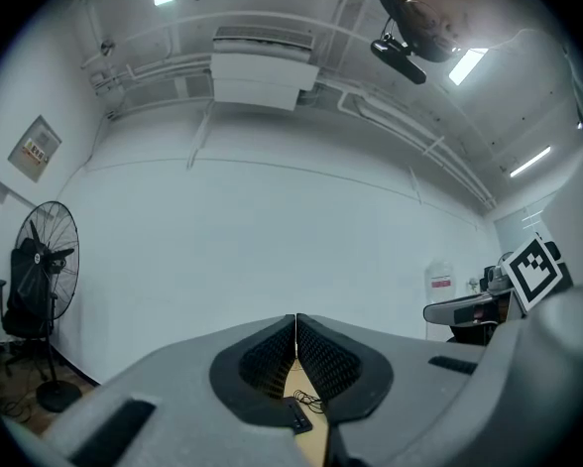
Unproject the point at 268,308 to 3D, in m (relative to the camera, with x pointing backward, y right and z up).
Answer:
(-0.856, -0.143, -0.467)

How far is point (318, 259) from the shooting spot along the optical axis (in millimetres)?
1041

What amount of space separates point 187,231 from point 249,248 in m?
0.450

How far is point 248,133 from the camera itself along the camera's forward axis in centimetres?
134.4

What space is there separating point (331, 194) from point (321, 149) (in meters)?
0.592

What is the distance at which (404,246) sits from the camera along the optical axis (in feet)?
4.192

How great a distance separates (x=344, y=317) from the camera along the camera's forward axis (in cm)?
93.2

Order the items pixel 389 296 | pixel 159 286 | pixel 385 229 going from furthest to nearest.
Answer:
1. pixel 385 229
2. pixel 389 296
3. pixel 159 286

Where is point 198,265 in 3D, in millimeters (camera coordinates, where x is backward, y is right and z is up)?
(-851, -592, -199)

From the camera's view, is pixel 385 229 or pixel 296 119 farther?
pixel 296 119

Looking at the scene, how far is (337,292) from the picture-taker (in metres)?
0.987

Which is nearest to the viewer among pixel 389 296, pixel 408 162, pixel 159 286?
pixel 159 286

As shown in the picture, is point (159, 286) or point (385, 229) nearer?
point (159, 286)

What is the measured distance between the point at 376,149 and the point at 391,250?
1.417m

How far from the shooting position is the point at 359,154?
1594mm

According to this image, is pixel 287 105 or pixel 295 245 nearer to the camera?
pixel 295 245

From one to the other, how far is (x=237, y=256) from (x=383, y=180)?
1.694 m

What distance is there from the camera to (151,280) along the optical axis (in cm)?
73.8

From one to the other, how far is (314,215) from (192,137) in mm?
1403

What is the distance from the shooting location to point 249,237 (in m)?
0.986

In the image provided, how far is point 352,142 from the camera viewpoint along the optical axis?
1654 millimetres

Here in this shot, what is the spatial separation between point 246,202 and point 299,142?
91.6 centimetres

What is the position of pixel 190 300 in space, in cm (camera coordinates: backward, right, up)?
(-76.7, -62.1, -41.3)
